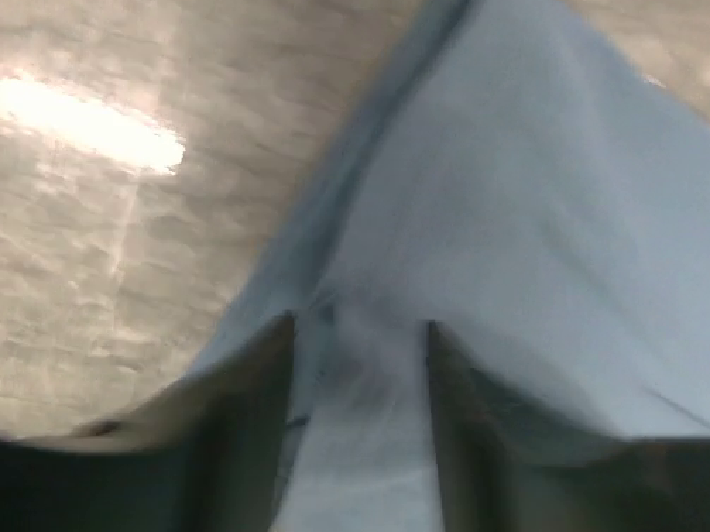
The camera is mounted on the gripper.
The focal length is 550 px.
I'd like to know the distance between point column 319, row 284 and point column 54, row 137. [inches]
3.4
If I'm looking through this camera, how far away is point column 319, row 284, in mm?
186
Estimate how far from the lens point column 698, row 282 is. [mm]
216
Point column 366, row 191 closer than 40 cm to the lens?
Yep
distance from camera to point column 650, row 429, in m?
0.256
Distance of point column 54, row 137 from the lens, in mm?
152
